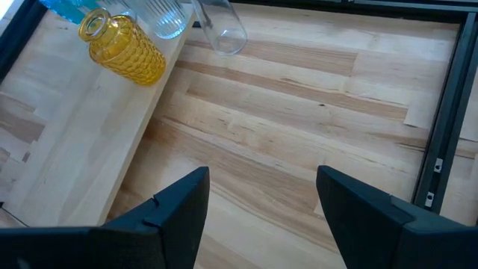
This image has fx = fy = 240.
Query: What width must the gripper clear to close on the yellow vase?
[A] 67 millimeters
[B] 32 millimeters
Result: A
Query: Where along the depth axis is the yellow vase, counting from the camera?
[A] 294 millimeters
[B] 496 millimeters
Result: A
